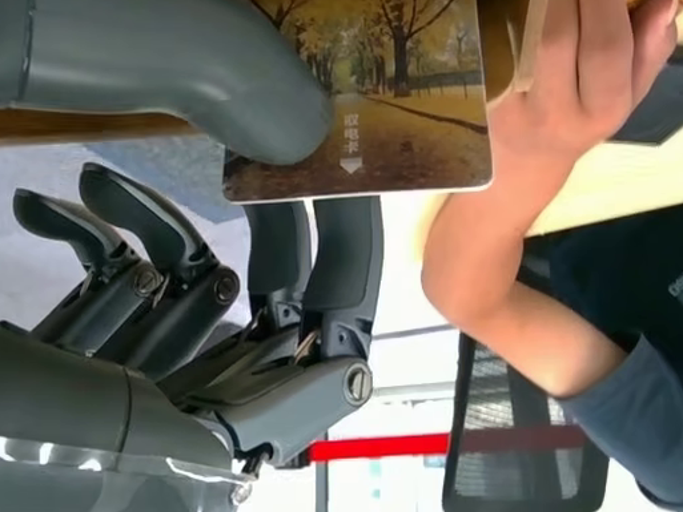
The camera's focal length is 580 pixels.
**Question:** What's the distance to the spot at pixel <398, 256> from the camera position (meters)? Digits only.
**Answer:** 0.432

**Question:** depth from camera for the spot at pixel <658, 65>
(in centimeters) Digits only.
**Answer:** 23.9

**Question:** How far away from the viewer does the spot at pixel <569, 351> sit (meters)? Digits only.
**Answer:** 0.428

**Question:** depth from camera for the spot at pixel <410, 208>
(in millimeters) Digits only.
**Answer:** 375

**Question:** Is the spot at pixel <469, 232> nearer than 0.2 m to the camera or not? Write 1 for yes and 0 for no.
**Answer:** 0

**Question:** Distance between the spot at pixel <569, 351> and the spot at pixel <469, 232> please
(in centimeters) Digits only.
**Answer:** 14.3

